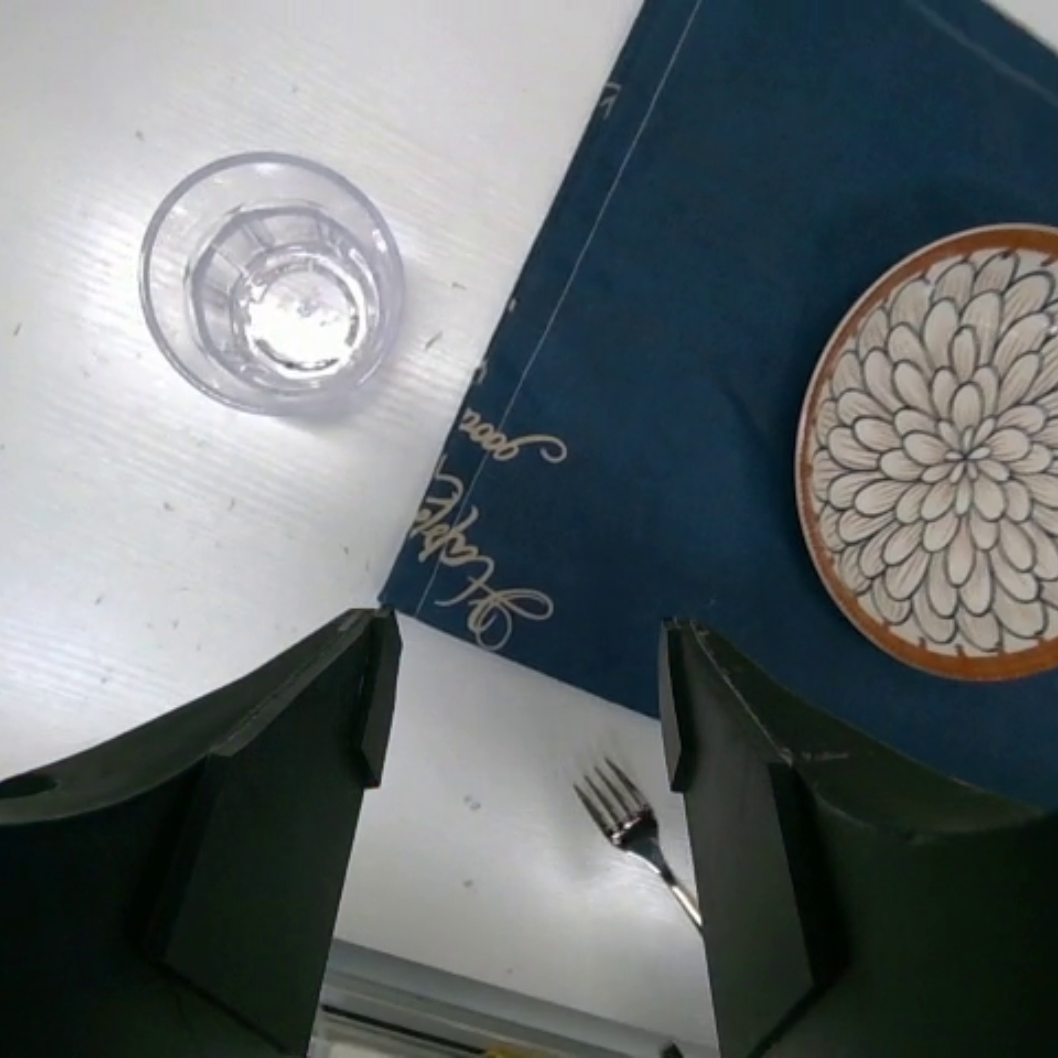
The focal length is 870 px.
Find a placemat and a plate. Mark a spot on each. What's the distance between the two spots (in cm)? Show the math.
Placemat: at (774, 148), depth: about 39.0 cm
Plate: at (1001, 430), depth: about 42.1 cm
Offset across the image: about 17.2 cm
Depth offset = 42.1 - 39.0 = 3.1 cm
Total distance = sqrt(offset across the image^2 + depth offset^2) = sqrt(17.2^2 + 3.1^2) = 17.5 cm
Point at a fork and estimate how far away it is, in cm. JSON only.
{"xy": [609, 794], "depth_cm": 42.0}
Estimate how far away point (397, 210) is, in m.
0.369
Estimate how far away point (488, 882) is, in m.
0.416
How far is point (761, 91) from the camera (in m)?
0.386
